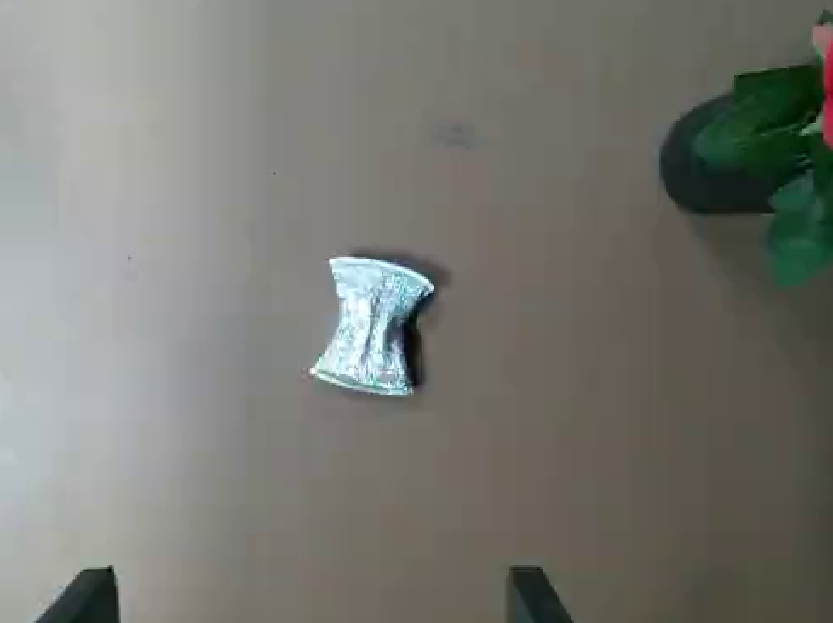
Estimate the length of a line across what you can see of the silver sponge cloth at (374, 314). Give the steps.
Actual span ≈ 11.9 cm
Edges: (361, 390), (384, 261)
Span in pixels = √((384 − 361)² + (390 − 261)²) = 131 px
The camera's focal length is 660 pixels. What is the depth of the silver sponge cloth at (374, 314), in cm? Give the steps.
Depth = focal length × actual span ÷ span in pixels = 660 × 11.9 ÷ 131 = 60.0 cm
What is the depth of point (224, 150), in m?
0.593
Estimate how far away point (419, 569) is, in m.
0.647
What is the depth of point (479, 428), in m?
0.623
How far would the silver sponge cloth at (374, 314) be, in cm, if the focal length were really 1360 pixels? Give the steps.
Depth = focal length × actual span ÷ span in pixels = 1360 × 11.9 ÷ 131 = 123.5 cm
